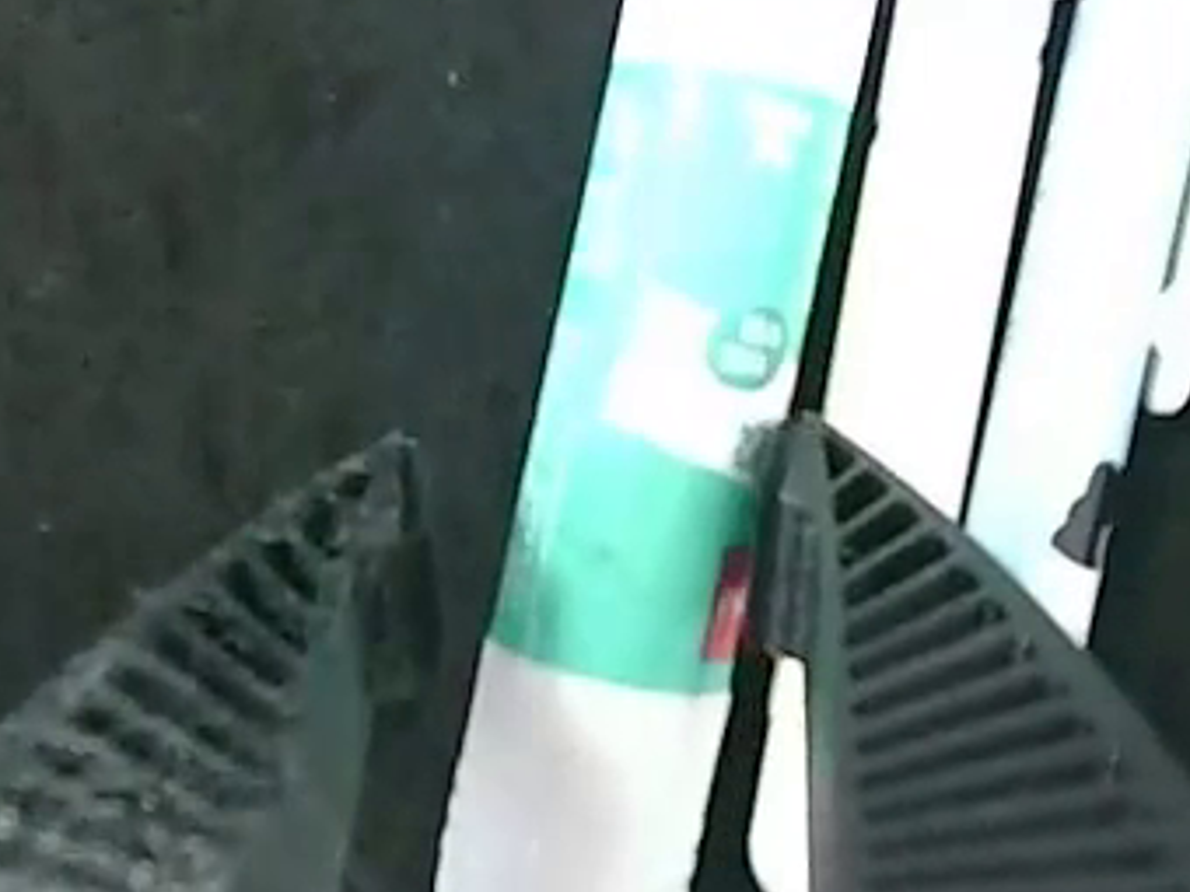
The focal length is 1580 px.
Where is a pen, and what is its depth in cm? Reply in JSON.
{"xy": [1128, 222], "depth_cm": 13.3}
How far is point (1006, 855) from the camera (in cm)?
8.9
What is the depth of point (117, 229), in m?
0.149
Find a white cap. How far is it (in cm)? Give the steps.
Pixel: (582, 778)
Opposite edges: (452, 790), (698, 841)
Size in the image = sqrt((698 - 452)**2 + (841 - 790)**2) = 251 px
True size ~ 2.1 cm
Depth = focal length * true size / size in the image = 1580 * 2.1 / 251 = 13.2 cm
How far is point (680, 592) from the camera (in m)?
0.129
